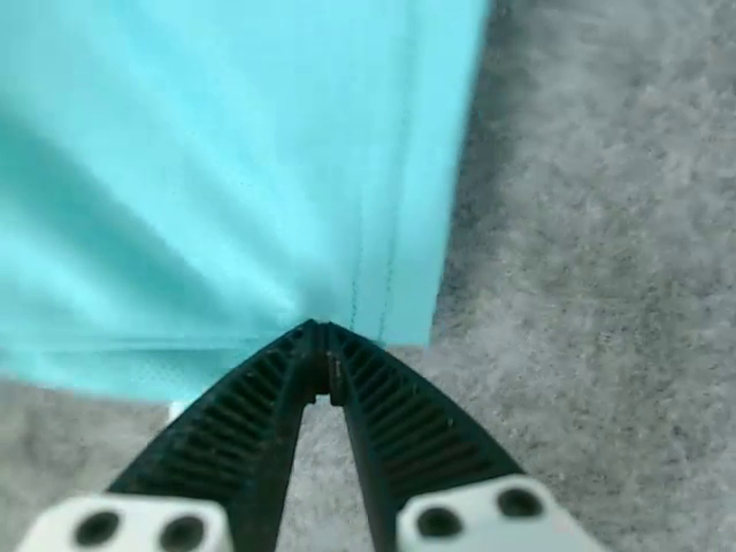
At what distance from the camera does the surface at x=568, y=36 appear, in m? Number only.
0.117
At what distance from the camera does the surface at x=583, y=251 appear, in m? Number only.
0.133
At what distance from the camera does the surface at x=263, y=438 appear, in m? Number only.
0.093
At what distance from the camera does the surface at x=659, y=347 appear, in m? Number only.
0.142
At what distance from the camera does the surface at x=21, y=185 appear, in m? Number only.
0.126
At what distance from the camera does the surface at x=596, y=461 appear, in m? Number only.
0.154
